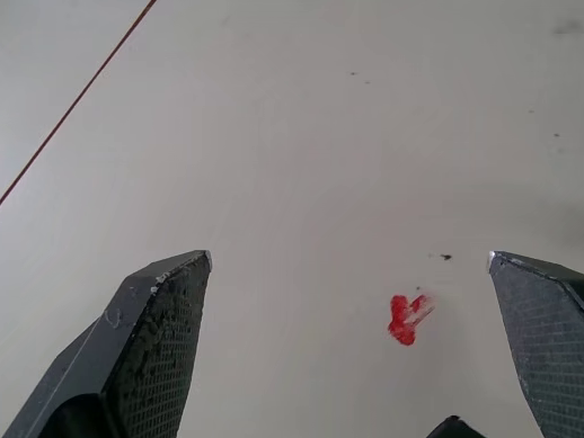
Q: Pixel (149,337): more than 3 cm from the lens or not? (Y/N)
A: Y
